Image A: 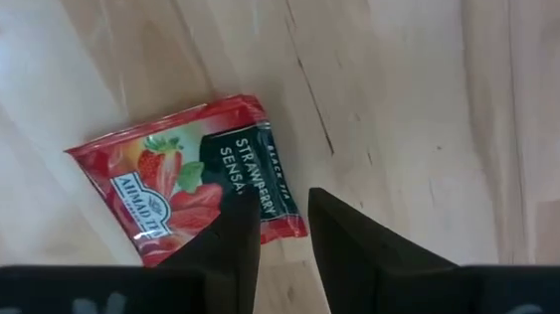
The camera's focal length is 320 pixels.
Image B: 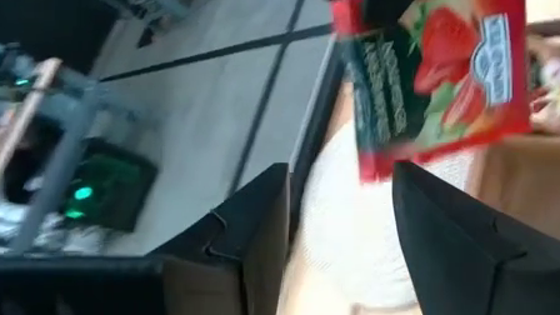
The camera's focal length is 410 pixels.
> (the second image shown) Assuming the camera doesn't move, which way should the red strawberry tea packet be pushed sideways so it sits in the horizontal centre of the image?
left
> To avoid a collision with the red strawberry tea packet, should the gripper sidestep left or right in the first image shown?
right
